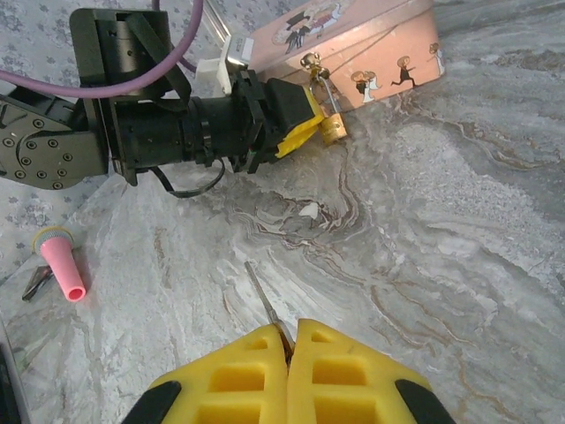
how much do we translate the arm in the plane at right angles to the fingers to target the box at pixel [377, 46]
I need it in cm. right 9.1, up 7.6
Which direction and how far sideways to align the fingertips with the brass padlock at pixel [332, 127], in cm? right 5.0
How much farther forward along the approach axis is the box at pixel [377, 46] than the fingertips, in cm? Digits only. 29.8
